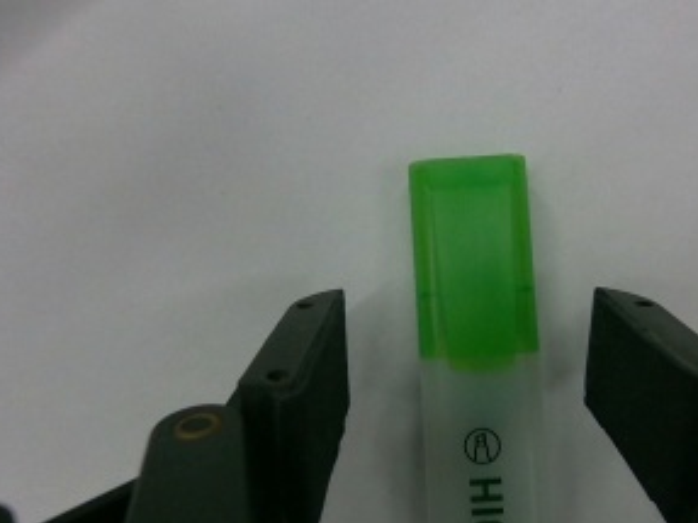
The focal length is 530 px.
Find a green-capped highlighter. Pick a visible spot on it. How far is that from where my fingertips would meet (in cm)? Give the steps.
Where the fingertips would meet: pixel (470, 327), depth ≈ 11.4 cm
Green-capped highlighter: pixel (470, 205), depth ≈ 11.0 cm
Forward = object depth − fingertip depth = 11.0 − 11.4 = -0.4 cm
Right of the fingertips ≈ 0.0 cm
Down from the fingertips ≈ -2.6 cm
Straight-line distance = √(forward² + right² + down²) = √((-0.4)² + 0.0² + (-2.6)²) = 2.6 cm
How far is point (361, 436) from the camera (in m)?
0.118
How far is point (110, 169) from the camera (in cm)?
11.9
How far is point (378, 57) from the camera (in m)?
0.119
